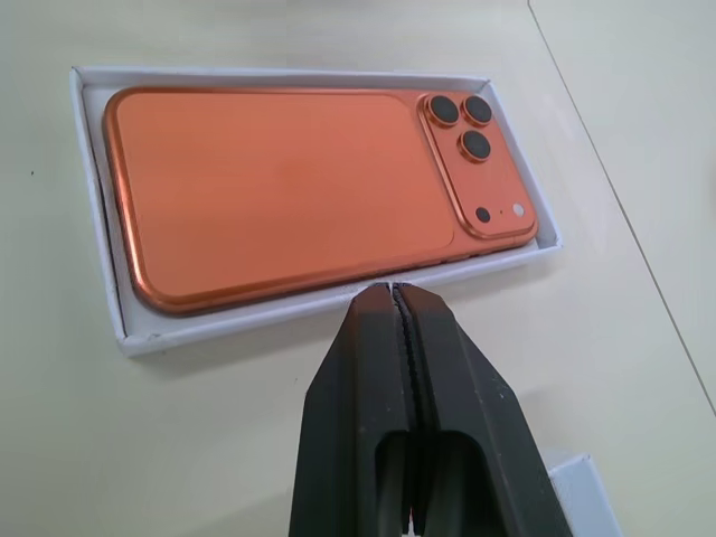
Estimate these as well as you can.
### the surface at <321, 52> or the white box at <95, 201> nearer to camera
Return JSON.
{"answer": "white box at <95, 201>"}

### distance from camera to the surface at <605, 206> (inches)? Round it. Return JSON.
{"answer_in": 10}

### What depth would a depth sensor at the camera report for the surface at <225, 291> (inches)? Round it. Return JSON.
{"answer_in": 6}

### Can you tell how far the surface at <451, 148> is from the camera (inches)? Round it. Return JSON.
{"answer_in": 8}

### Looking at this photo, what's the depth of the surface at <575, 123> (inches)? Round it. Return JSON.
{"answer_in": 11}

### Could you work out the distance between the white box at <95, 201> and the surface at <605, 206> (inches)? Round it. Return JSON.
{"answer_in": 10}

